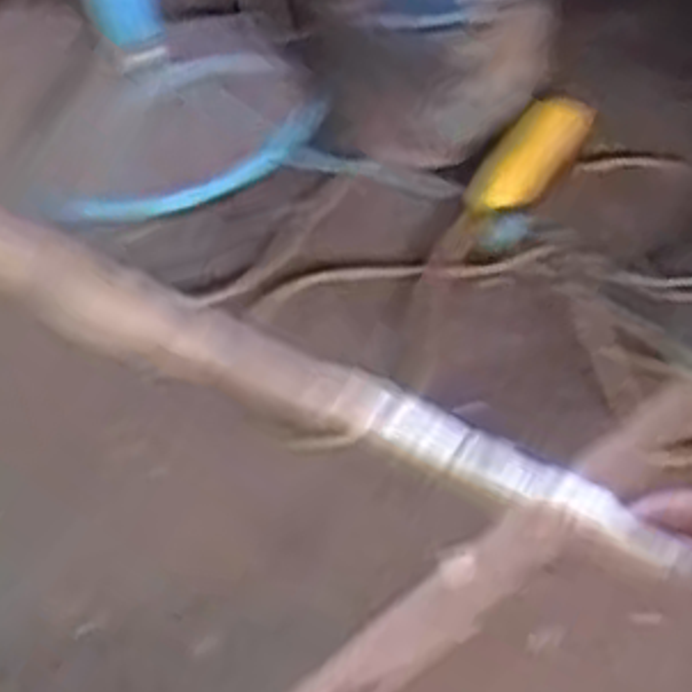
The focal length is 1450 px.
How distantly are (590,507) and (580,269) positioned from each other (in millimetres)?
1161

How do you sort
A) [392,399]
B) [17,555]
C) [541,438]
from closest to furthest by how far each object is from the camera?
1. [392,399]
2. [17,555]
3. [541,438]

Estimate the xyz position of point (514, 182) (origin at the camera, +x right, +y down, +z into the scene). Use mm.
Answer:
(202, -196, 1718)

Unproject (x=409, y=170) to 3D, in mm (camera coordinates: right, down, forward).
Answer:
(76, -212, 1742)

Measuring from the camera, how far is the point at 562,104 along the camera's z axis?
5.282ft

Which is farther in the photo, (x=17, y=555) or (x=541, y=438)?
(x=541, y=438)

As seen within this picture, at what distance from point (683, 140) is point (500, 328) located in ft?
1.066

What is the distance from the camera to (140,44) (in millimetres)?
1722

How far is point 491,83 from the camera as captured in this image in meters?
1.607

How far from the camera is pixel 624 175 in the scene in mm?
1675

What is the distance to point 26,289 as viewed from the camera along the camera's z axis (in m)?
0.351

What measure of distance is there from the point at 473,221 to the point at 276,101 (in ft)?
0.922

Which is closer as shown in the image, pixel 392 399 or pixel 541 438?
pixel 392 399

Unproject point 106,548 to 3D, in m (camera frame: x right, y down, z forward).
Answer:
(-0.208, 0.175, 1.335)

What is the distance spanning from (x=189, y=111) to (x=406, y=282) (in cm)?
40.9

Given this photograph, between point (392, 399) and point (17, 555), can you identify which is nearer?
point (392, 399)

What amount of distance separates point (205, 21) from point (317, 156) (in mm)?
208

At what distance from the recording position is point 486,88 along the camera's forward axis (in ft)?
5.298

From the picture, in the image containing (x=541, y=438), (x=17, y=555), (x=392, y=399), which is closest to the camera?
(x=392, y=399)

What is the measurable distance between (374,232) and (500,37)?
33.2cm

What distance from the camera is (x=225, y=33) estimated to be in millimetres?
1657

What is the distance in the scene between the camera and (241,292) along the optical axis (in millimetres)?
1538

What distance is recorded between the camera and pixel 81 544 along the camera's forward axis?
1336 millimetres
